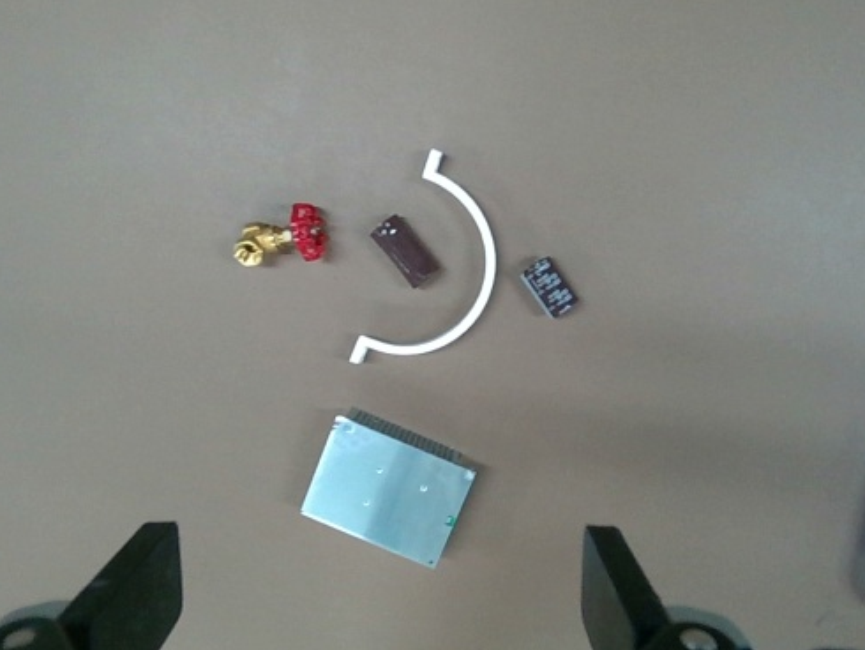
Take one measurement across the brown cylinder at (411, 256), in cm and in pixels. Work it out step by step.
Actual size ≈ 6.0 cm
Opposite edges: (383, 222), (428, 277)
Size in pixels = √((428 - 383)² + (277 - 222)²) = 71 px
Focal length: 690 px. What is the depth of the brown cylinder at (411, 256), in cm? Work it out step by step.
Distance from the camera = focal length × actual size / size in pixels = 690 × 6.0 / 71 = 58.3 cm
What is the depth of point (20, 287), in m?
0.646
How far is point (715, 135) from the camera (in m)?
0.575
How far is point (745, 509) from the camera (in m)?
0.610
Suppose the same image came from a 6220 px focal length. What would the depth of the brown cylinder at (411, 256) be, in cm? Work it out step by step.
Distance from the camera = focal length × actual size / size in pixels = 6220 × 6.0 / 71 = 525.6 cm
